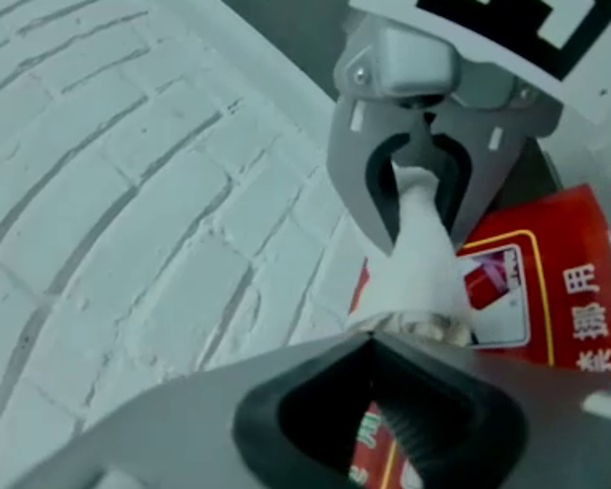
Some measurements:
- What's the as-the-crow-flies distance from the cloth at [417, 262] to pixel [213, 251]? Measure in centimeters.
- Around 17.4 centimeters.
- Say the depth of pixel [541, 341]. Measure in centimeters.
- Around 7.9 centimeters.
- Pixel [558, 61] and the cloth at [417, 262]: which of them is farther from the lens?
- The cloth at [417, 262].
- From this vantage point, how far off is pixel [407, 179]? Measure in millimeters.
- Around 162 millimeters.
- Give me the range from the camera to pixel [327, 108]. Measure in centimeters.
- Around 30.5 centimeters.
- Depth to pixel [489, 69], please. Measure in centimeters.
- Around 6.7 centimeters.
